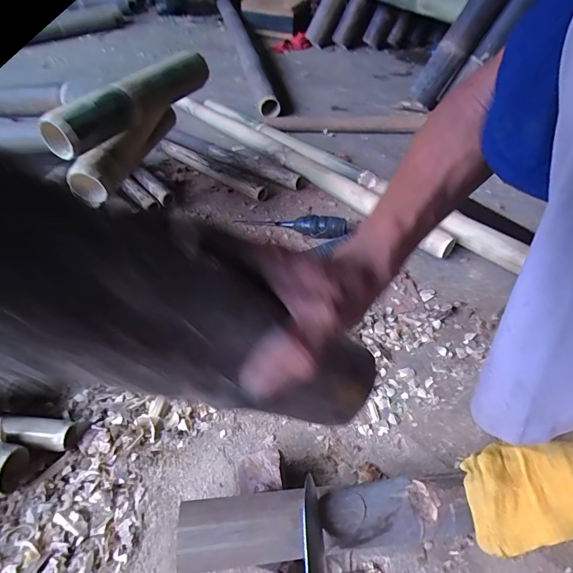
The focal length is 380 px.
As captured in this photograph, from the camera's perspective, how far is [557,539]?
306 mm

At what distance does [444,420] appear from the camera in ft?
1.472

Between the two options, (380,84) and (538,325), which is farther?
(380,84)

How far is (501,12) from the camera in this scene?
84.2cm

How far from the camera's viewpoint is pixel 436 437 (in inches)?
17.12

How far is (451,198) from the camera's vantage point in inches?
11.08

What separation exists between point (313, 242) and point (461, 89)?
0.349 m

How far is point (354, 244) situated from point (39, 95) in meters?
0.581

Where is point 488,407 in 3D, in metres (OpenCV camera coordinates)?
(0.135, 0.081, 0.252)

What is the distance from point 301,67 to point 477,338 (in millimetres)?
1012

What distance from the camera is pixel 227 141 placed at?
0.869 metres

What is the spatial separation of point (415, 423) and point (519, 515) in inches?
5.51

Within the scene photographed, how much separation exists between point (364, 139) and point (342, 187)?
0.281 m

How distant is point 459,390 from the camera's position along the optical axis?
0.475 meters

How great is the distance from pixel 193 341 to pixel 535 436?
0.242 meters

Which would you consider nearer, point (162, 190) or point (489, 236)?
point (489, 236)

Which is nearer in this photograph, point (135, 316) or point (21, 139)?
point (135, 316)

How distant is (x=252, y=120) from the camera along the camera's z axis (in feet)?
2.883

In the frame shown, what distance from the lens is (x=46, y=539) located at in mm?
352

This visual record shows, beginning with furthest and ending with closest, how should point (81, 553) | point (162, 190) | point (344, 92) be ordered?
point (344, 92) → point (162, 190) → point (81, 553)

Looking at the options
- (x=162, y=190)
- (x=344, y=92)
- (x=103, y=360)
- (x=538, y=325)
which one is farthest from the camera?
(x=344, y=92)

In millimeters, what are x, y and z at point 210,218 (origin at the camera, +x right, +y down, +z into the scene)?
(-138, -124, 682)

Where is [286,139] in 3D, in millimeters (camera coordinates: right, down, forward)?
(-1, -322, 824)
